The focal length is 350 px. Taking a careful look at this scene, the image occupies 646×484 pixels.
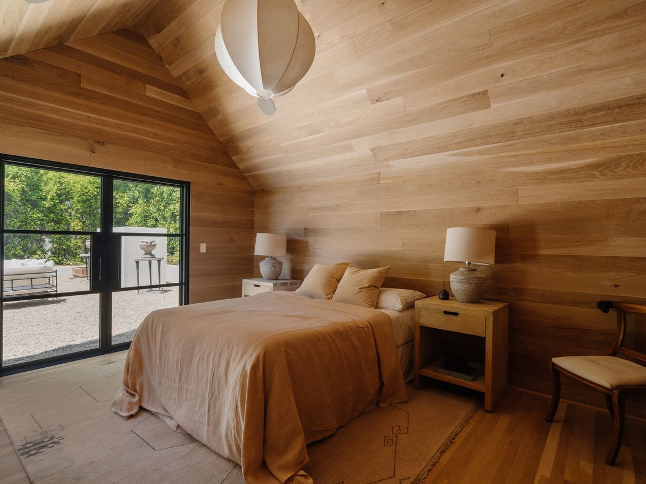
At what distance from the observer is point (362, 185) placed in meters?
3.76

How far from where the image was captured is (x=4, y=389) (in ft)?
8.89

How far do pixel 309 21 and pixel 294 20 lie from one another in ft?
3.55

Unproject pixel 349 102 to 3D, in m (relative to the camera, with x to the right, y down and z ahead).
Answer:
(0.23, -1.22, 3.07)

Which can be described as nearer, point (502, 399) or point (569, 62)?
point (569, 62)

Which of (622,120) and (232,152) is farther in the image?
(232,152)

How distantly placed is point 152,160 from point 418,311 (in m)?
3.16

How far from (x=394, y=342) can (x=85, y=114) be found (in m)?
3.43

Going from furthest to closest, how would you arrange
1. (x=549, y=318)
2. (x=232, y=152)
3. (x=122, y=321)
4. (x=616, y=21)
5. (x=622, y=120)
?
(x=232, y=152), (x=122, y=321), (x=549, y=318), (x=622, y=120), (x=616, y=21)

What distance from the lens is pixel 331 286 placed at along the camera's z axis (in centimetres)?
330

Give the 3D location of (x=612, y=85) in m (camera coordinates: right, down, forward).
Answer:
(1.74, -0.94, 2.08)

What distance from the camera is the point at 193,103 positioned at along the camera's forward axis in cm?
408

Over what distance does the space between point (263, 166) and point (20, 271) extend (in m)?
2.58

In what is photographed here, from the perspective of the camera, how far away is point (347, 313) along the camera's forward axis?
260cm

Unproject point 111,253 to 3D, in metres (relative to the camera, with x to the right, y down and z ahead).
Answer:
(-2.15, 0.12, 3.62)

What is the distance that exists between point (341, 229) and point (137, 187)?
2.25m

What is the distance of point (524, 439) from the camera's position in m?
2.03

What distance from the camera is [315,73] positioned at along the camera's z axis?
2975 mm

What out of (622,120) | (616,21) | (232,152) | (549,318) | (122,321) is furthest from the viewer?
(232,152)

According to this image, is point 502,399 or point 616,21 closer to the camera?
point 616,21

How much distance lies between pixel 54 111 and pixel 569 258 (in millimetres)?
4389

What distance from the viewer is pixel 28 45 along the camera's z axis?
9.33ft

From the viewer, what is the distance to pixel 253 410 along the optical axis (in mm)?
1675
